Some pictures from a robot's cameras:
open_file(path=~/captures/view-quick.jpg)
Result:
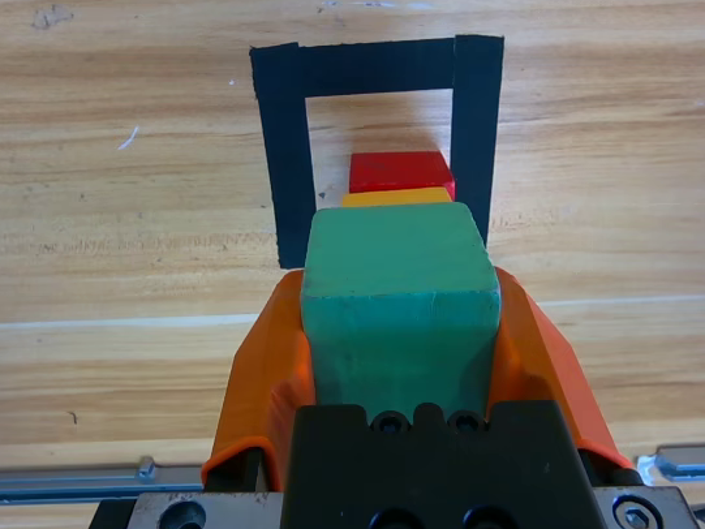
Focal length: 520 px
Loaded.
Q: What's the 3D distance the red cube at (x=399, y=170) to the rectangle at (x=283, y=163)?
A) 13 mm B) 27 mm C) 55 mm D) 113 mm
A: C
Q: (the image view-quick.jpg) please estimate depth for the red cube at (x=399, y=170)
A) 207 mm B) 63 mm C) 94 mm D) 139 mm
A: A
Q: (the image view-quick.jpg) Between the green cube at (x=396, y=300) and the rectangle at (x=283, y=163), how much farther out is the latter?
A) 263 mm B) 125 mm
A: B
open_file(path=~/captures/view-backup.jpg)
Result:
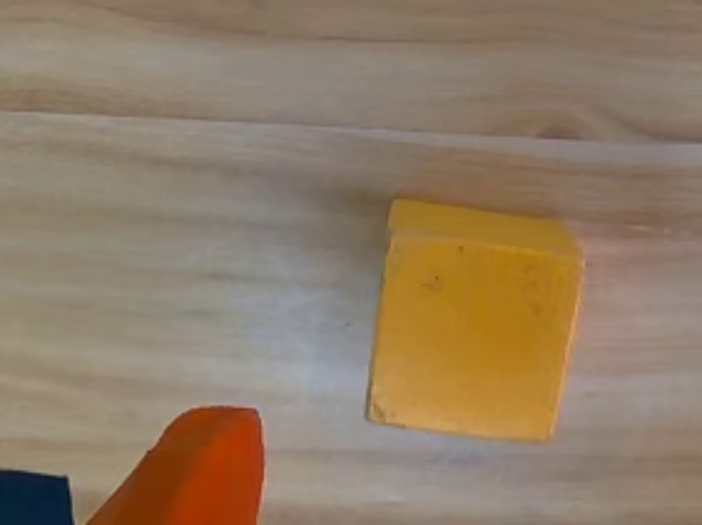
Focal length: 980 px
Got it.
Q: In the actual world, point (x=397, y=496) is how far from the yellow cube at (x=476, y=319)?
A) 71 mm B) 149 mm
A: A
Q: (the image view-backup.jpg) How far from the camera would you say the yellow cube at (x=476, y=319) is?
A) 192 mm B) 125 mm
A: A
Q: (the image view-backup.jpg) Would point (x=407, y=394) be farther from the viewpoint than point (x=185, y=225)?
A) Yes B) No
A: B
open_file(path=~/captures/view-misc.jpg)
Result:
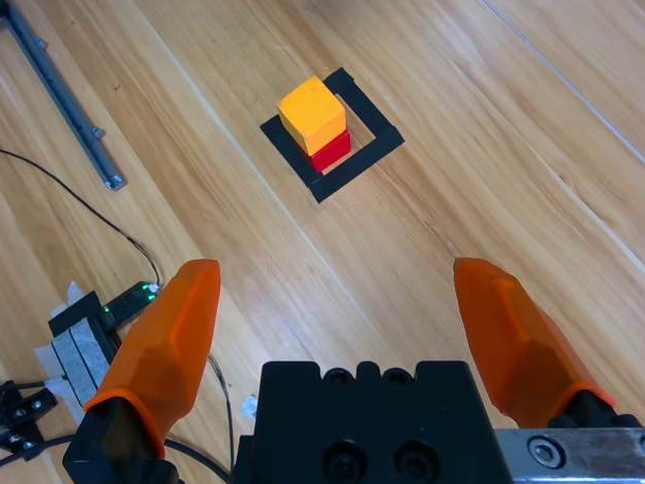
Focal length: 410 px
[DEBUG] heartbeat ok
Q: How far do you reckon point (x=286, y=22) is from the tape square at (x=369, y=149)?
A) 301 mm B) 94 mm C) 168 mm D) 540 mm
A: C
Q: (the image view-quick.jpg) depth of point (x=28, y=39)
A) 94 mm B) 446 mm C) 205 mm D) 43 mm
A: C
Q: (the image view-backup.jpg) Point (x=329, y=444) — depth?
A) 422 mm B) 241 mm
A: B
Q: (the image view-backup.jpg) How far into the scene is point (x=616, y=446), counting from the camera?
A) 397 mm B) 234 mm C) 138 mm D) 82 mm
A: B
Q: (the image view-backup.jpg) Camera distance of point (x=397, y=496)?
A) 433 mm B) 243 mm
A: B
